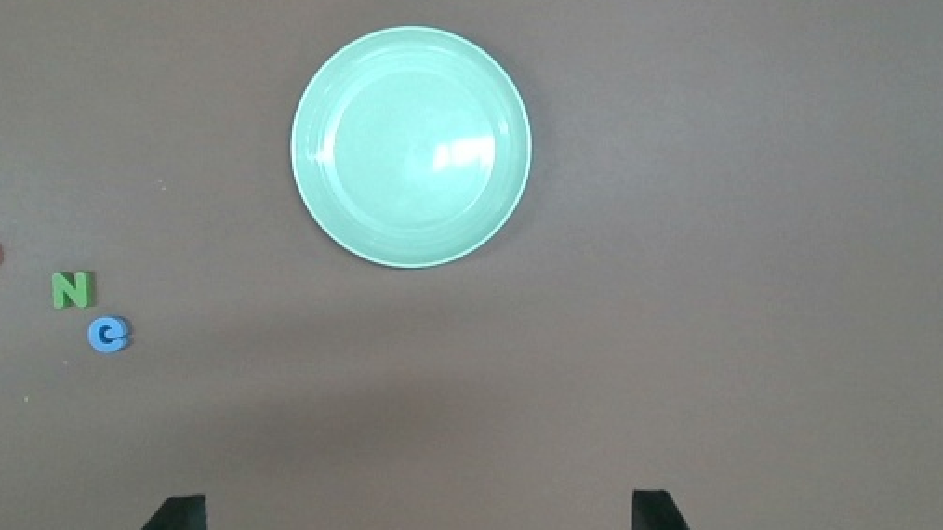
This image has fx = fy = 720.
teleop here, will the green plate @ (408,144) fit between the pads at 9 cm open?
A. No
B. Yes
A.
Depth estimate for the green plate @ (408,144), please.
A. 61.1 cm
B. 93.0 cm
A.
